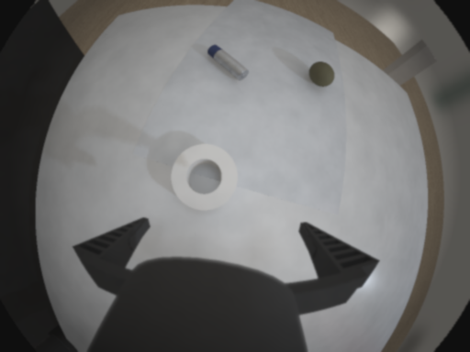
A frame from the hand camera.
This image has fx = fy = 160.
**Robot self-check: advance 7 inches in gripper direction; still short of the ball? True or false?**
False.

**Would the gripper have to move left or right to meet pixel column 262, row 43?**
Right.

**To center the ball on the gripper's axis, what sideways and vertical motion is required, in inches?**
4.9 inches to the right, then 5.6 inches up.

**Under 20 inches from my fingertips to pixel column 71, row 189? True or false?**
True.

